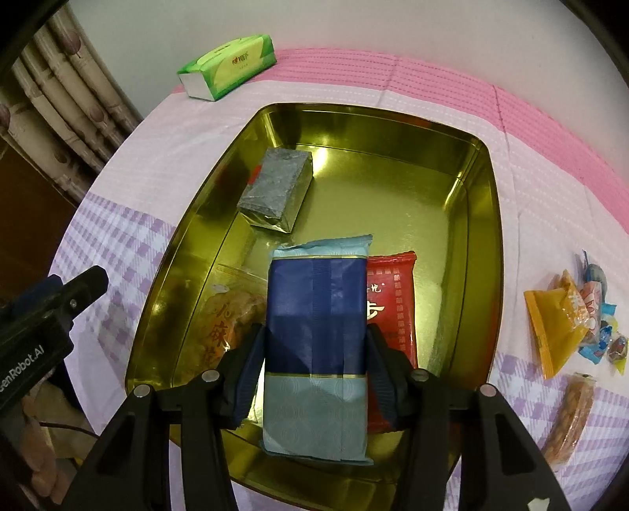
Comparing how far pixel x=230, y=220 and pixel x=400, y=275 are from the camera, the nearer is pixel x=400, y=275.
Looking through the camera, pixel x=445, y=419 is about 5.3 cm away.
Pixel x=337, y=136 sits 17.9 cm from the camera.
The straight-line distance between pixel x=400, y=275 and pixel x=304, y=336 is 6.6 cm.
